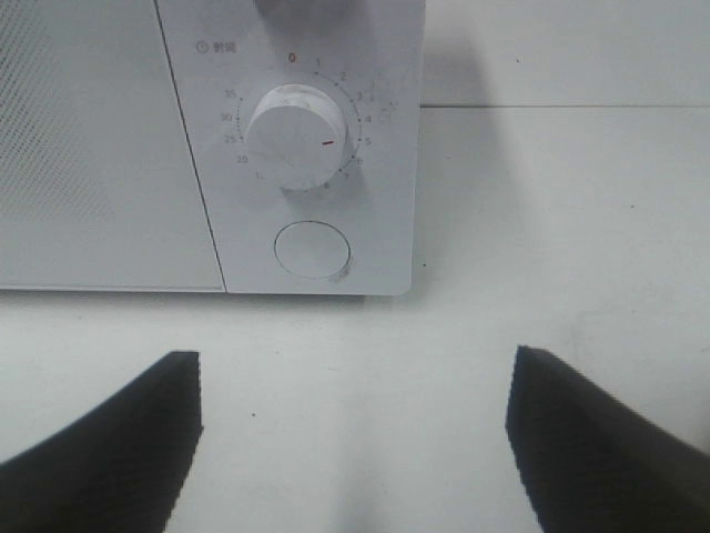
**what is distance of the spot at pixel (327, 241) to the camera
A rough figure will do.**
Looks like 10 in.

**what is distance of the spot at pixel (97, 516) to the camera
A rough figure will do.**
Looks like 3 in.

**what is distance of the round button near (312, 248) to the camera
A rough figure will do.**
Looks like 10 in.

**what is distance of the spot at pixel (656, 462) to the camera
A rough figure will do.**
Looks like 3 in.

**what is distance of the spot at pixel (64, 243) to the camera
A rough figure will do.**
Looks like 11 in.

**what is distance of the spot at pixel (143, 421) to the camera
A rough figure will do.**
Looks like 4 in.

